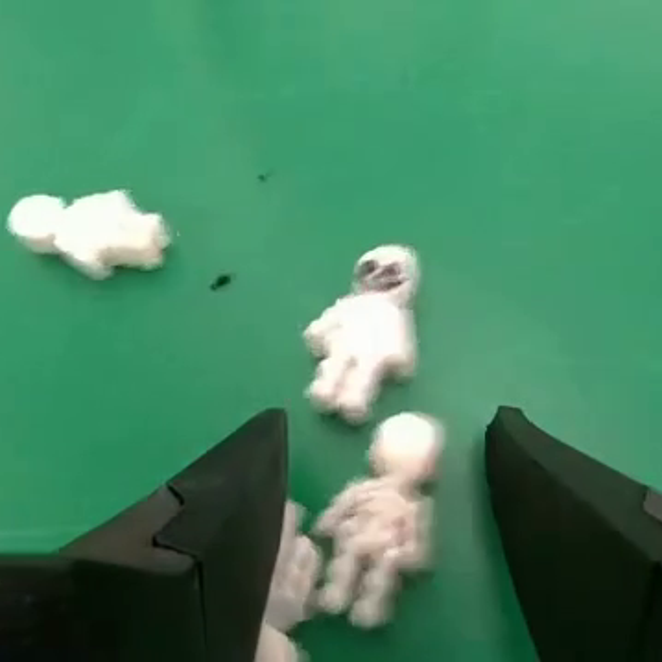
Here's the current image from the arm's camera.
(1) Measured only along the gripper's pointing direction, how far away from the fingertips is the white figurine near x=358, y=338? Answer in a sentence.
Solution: The along-axis distance from the fingertips to the white figurine near x=358, y=338 works out to 0.011 m.
